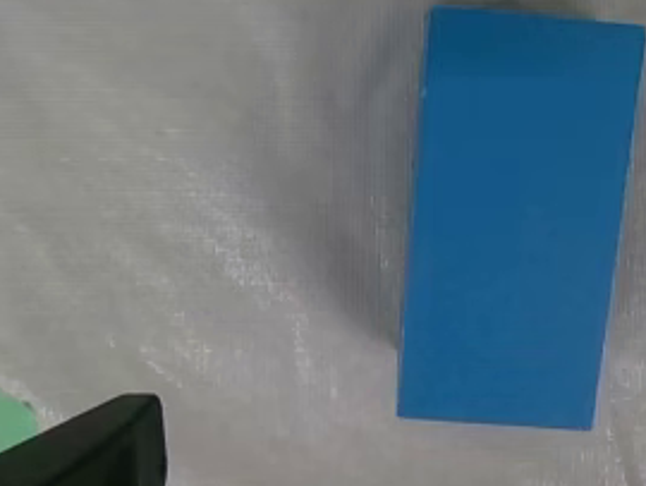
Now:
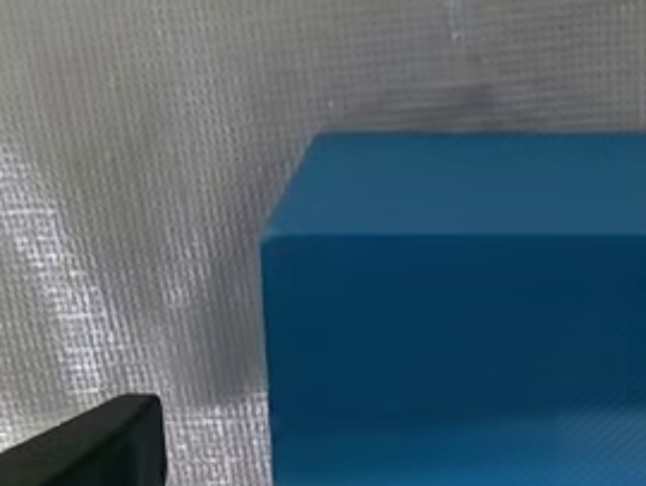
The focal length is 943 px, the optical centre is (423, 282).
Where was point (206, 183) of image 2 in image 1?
[366, 33]
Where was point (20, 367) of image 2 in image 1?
[251, 129]
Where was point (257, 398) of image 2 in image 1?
[377, 158]
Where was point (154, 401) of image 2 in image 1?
on the gripper
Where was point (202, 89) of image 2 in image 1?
out of view
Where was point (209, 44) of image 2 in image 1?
out of view
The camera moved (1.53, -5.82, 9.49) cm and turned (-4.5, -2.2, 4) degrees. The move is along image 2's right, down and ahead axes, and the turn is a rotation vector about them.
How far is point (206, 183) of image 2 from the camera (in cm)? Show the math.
In image 1: (366, 33)
Lens distortion: small
Corrected for the turn = (366, 33) rotated by (4.5, 2.2, -4) degrees = (381, -44)
Parallax in y = -44 - 183 = -227 px
Pixels from centre = -44 - 282 = -326 px
Depth = (focal length * move down - pixels from centre * move ahead) / parallax = (943 * (-5.82) - (-326) * 9.49) / (-227) = (-5488.26 - (-3093.74)) / (-227) = -2394.52 / (-227) = 10.5 cm
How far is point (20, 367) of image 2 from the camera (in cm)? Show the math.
In image 1: (251, 129)
Lens distortion: small
Corrected for the turn = (251, 129) rotated by (4.5, 2.2, -4) degrees = (273, 64)
Parallax in y = 64 - 367 = -303 px
Pixels from centre = 64 - 282 = -218 px
Depth = (focal length * move down - pixels from centre * move ahead) / parallax = (943 * (-5.82) - (-218) * 9.49) / (-303) = (-5488.26 - (-2068.82)) / (-303) = -3419.44 / (-303) = 11.3 cm
